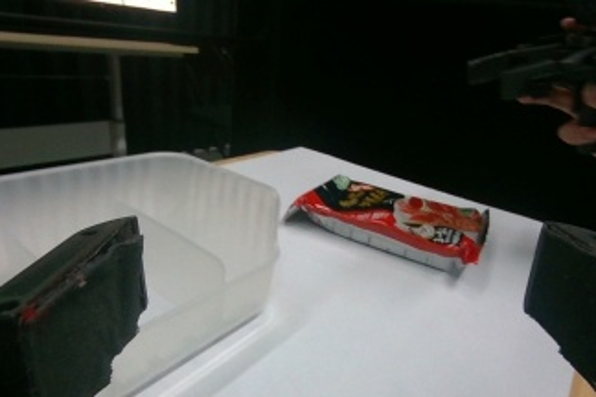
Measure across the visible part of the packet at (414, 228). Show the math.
True size ≈ 19.8 cm
Edges: (297, 200), (483, 245)
Apparent size = √((483 - 297)² + (245 - 200)²) = 191 px
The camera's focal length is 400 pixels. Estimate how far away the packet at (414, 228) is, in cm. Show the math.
Distance from the camera = focal length · true size / apparent size = 400 · 19.8 / 191 = 41.5 cm
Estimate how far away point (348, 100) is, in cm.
129.4
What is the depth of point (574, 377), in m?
0.286
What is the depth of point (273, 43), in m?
1.515
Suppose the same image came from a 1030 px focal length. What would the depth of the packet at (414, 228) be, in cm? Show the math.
Distance from the camera = focal length · true size / apparent size = 1030 · 19.8 / 191 = 106.8 cm
